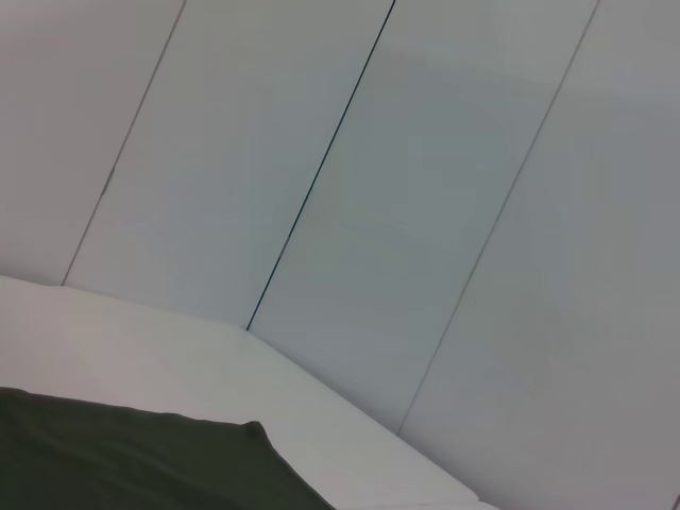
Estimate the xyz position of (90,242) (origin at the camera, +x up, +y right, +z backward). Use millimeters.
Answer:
(27, -376, -1011)

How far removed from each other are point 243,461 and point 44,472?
0.718ft

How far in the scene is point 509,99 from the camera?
3.577ft

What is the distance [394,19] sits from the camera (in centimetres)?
126.4

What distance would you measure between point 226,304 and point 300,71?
45.7 cm

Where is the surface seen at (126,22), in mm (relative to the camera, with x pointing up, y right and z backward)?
(341, -296, -939)

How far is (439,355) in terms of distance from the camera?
3.474ft

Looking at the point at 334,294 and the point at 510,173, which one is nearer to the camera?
the point at 510,173

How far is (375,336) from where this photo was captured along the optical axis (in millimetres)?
1137

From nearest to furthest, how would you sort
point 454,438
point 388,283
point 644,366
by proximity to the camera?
point 644,366 → point 454,438 → point 388,283

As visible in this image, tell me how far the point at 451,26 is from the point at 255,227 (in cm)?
51.7

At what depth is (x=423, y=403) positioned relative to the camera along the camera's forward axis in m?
1.056

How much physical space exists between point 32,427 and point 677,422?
75.2 cm

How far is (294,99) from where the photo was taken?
1193 millimetres

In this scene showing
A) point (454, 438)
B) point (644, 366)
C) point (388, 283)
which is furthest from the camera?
point (388, 283)

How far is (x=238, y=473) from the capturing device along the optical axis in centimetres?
62.5

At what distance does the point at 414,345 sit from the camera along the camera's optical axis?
1.089m

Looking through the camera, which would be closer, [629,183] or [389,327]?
[629,183]

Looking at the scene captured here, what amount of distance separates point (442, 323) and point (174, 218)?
483mm

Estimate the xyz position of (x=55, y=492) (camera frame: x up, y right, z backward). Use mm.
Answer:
(-165, -196, -463)

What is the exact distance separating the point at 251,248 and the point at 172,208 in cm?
19.8

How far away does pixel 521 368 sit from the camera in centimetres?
97.5

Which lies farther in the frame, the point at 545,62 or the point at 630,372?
the point at 545,62
